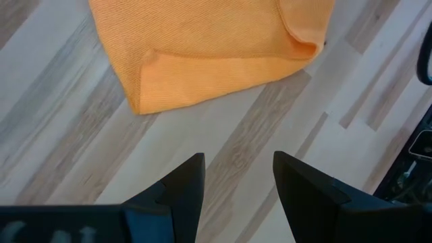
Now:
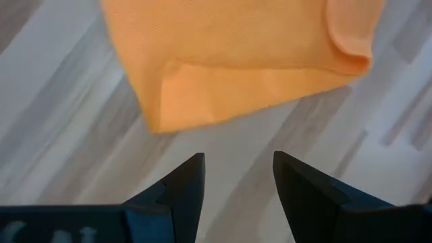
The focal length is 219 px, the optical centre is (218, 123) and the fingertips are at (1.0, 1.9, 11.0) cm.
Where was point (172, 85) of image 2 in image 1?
[151, 73]
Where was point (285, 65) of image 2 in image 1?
[250, 54]
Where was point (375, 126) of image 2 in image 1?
[334, 109]
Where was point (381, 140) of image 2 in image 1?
[339, 121]
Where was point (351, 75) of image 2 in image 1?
[304, 60]
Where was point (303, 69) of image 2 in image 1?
[265, 57]
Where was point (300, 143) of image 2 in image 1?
[266, 125]
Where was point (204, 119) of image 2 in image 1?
[182, 103]
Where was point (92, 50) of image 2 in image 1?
[82, 44]
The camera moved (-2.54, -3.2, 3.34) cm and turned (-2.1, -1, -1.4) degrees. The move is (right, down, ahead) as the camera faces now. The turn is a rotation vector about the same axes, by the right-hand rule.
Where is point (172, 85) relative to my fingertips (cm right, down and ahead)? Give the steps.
Same point in image 1: (151, 73)
Lens distortion: small
Corrected for the turn = (151, 73) rotated by (2.1, 1, 1.4) degrees = (156, 63)
Disparity in y = 63 - 85 = -22 px
Pixels from centre = 63 - 123 = -60 px
Depth = (focal length * move down - pixels from centre * move ahead) / disparity = (219 * (-3.2) - (-60) * 3.34) / (-22) = (-700.8 - (-200.4)) / (-22) = -500.4 / (-22) = 22.7 cm
Right of the camera = (x - centre x) * depth / focal length = (172 - 218) * 22.7 / 219 = -4.8 cm
Down from the camera = (y - centre y) * depth / focal length = (85 - 123) * 22.7 / 219 = -3.9 cm
Offset = (right, down, depth) - fingertips = (-4.8, -3.9, 22.7) - (1.0, 1.9, 11.0) = (-5.8, -5.8, 11.7) cm
If I closed now, would that point be between the fingertips? no
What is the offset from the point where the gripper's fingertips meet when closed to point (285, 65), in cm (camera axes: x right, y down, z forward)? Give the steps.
Same point in image 1: (250, 54)
Lens distortion: small
Corrected for the turn = (250, 54) rotated by (2.1, 1, 1.4) degrees = (256, 46)
Disparity in x = 256 - 285 = -29 px
Pixels from centre = 256 - 218 = 38 px
Depth = (focal length * move right - pixels from centre * move ahead) / disparity = (219 * (-2.54) - 38 * 3.34) / (-29) = (-556.26 - 126.92) / (-29) = -683.18 / (-29) = 23.6 cm
Right of the camera ≈ 7.3 cm
Down from the camera ≈ -6.4 cm
Offset = (right, down, depth) - fingertips = (7.3, -6.4, 23.6) - (1.0, 1.9, 11.0) = (6.3, -8.3, 12.6) cm
If I closed now, would that point be between the fingertips? no
